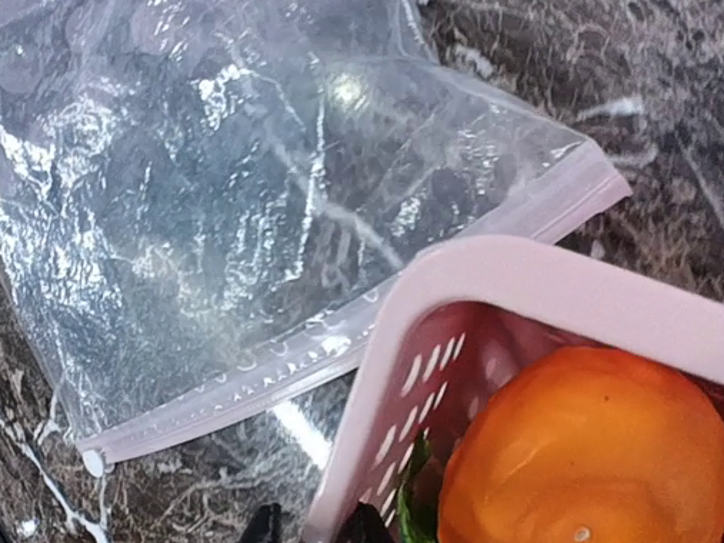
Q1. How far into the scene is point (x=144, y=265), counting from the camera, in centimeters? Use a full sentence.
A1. Looking through the camera, point (x=144, y=265) is about 19.7cm away.

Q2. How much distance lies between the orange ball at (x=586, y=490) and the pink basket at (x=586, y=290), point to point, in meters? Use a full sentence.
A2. The actual distance between the orange ball at (x=586, y=490) and the pink basket at (x=586, y=290) is close to 0.045m.

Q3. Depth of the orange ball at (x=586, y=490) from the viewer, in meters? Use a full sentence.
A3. The orange ball at (x=586, y=490) has a depth from the camera of 0.080m.

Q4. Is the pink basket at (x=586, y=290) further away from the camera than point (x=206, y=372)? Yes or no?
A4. No.

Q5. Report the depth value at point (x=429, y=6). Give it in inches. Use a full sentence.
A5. Measured from the camera, point (x=429, y=6) is 6.2in away.

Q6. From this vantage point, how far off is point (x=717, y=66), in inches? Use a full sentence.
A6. The distance from the camera to point (x=717, y=66) is 4.9in.

